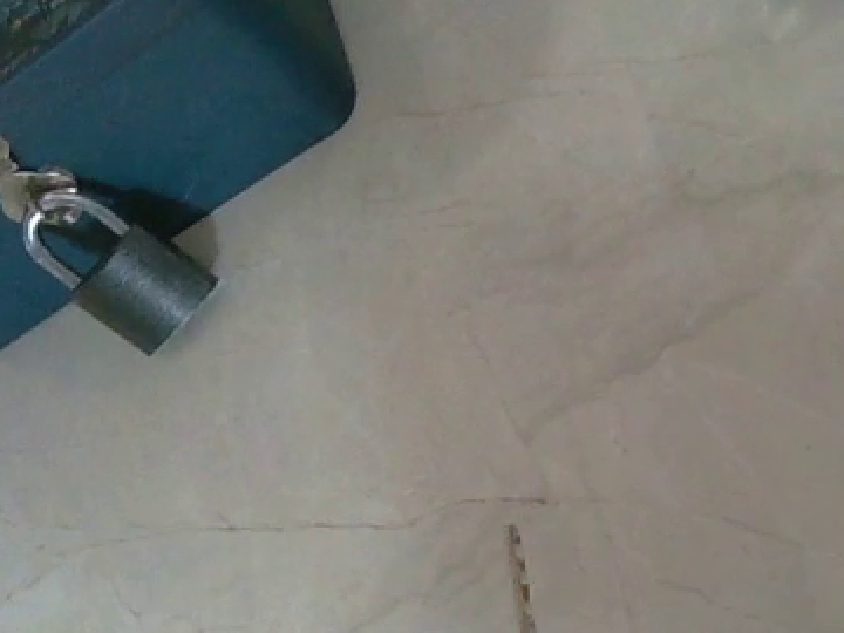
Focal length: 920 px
What is the distance between the camera and the tiny grey padlock, in inches? Digits only.

10.5

Does the tiny grey padlock fit in 2 inches of space side to side?

Yes

